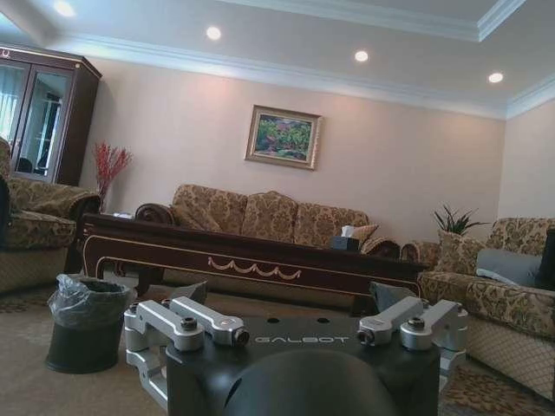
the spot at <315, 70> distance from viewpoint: 3.9 meters
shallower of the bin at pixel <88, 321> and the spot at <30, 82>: the bin at pixel <88, 321>
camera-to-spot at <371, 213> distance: 3.8 meters
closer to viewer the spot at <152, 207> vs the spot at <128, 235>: the spot at <128, 235>
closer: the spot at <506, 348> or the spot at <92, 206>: the spot at <506, 348>
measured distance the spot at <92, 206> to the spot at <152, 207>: 0.5 meters
